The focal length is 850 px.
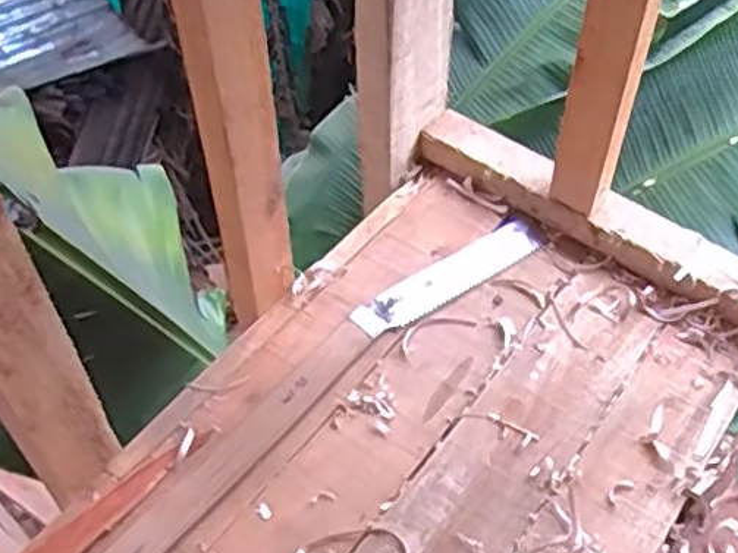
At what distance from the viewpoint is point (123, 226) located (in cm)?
118.9

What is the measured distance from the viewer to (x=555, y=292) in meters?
0.739

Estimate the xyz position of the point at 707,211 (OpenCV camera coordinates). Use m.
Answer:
(0.549, -0.105, 1.339)

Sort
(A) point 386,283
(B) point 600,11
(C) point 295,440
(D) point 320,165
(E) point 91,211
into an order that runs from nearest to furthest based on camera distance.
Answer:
(B) point 600,11
(C) point 295,440
(A) point 386,283
(E) point 91,211
(D) point 320,165

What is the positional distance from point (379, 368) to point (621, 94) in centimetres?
29.2

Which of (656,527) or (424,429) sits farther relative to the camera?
(424,429)

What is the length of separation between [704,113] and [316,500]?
1.090m

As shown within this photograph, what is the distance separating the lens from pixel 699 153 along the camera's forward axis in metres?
1.386

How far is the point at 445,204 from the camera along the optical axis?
799 millimetres

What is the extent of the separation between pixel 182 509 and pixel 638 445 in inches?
13.54

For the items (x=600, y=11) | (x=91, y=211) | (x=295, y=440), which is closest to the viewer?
(x=600, y=11)

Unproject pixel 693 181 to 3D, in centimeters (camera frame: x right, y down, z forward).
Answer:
(54.1, -16.0, 138.1)

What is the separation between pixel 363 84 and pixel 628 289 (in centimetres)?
29.5

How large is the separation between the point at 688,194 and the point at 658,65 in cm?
21.6

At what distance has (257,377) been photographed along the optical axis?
0.702 meters

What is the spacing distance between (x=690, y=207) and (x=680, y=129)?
0.488 feet

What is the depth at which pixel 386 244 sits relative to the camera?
0.779 m

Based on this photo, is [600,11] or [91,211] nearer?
[600,11]

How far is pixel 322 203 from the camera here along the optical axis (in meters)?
1.743

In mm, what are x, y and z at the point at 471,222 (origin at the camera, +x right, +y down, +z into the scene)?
(96, -50, 787)

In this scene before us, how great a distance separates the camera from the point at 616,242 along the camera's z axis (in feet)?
2.403

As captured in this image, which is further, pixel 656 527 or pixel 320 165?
pixel 320 165

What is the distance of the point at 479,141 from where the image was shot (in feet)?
2.636
